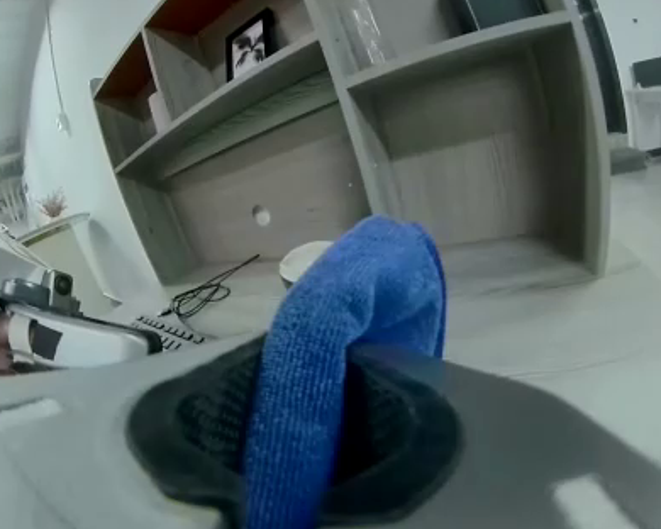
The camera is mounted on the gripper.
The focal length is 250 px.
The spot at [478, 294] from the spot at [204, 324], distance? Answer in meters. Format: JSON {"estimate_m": 0.411}
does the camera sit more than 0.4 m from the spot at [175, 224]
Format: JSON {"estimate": true}
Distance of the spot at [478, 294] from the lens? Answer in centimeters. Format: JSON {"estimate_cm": 29.9}
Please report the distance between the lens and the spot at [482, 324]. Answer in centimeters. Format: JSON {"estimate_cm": 26.0}
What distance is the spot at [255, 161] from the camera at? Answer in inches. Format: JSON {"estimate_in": 18.9}
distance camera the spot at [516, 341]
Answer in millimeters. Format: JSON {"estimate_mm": 227}
